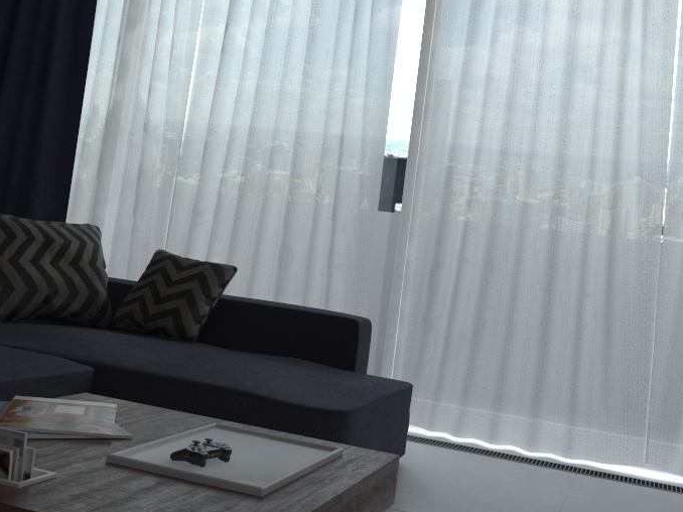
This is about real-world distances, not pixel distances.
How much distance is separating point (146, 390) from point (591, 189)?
208 centimetres

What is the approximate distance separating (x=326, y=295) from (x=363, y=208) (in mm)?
450

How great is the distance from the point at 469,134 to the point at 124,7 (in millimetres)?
2041

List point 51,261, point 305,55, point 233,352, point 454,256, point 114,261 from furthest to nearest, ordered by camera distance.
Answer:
point 114,261 > point 305,55 > point 454,256 > point 51,261 > point 233,352

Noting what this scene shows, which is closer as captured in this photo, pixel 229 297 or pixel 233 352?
pixel 233 352

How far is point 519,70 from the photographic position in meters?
3.97

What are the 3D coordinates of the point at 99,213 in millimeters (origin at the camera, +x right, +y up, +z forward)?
(-1278, 230, 4752)

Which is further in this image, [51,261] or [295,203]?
[295,203]

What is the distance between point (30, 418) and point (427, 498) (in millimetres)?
1552

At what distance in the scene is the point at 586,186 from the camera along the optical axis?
3.88m

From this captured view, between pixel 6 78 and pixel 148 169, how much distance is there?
1006mm

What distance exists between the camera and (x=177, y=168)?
15.2 ft

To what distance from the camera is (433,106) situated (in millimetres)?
4126

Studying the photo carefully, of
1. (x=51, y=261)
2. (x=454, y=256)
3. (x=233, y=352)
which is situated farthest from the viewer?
(x=454, y=256)

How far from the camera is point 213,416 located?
2.85 metres

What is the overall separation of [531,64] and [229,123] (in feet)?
5.18

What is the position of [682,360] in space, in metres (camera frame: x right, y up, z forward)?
(1.41, -0.43, 3.72)

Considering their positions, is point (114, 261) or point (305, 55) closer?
point (305, 55)

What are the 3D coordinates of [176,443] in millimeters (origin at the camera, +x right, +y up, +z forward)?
(-321, -362, 1811)

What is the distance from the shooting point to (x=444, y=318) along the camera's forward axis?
4104mm

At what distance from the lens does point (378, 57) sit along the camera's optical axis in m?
4.31

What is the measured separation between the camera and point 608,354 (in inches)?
150

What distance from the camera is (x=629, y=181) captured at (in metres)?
3.86
